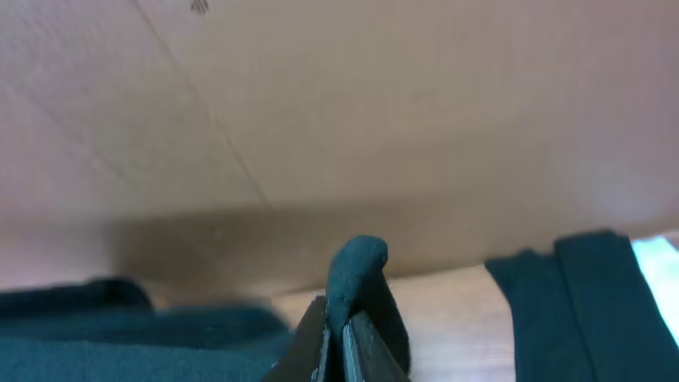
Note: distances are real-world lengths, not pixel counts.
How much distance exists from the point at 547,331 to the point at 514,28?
45.0cm

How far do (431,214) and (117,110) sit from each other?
0.433 metres

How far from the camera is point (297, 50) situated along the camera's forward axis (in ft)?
1.063

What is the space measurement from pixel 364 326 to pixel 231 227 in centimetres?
48.0

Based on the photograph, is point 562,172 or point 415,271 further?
point 415,271

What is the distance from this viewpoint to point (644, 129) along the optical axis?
1.413ft

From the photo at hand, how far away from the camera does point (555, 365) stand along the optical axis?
49.0 centimetres

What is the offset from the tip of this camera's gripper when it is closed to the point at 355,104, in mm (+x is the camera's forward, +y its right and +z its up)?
(280, 22, 127)

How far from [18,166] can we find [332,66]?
0.385 meters

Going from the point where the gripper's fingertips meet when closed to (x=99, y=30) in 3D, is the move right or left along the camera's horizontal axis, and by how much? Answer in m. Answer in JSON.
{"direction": "left", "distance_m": 0.206}

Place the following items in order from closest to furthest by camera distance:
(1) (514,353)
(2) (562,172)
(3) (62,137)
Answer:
(3) (62,137)
(2) (562,172)
(1) (514,353)

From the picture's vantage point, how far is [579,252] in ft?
1.905

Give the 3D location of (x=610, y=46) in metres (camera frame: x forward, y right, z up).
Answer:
(0.343, 0.276, 0.144)

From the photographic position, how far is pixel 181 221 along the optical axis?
502mm

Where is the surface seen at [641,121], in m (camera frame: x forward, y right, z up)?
(0.420, 0.376, 0.084)

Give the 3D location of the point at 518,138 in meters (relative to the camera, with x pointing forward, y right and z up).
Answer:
(0.428, 0.227, 0.064)

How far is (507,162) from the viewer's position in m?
0.459

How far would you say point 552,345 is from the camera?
0.510 m

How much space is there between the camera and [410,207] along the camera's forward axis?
51.7 cm

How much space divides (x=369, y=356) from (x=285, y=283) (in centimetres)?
63.8

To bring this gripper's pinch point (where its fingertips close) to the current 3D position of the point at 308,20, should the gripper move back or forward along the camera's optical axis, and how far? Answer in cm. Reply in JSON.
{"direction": "forward", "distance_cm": 21.0}

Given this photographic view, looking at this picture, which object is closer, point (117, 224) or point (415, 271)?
point (117, 224)

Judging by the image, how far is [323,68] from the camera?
340 millimetres

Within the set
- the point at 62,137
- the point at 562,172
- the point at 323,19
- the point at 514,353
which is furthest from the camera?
the point at 514,353

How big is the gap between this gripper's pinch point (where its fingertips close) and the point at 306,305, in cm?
61.4

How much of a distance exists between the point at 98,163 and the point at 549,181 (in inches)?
23.55

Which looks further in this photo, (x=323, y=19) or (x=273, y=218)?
(x=273, y=218)
